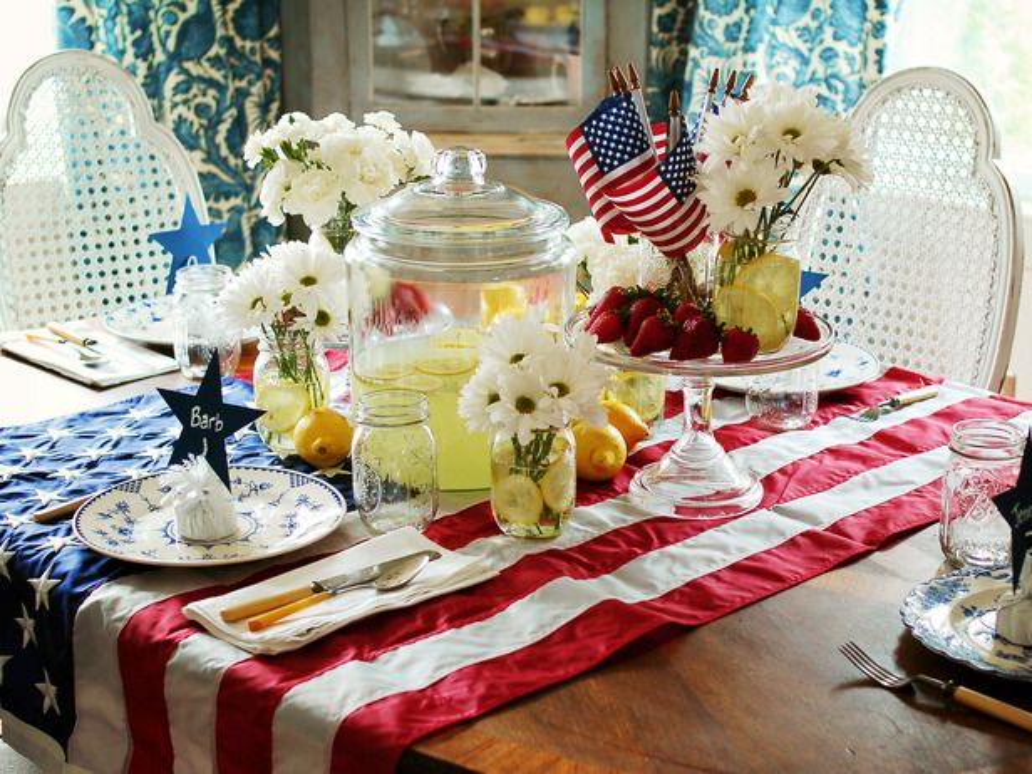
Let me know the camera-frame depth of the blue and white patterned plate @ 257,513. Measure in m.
1.91
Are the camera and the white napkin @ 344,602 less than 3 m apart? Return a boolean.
true
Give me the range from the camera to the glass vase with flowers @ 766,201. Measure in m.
1.86
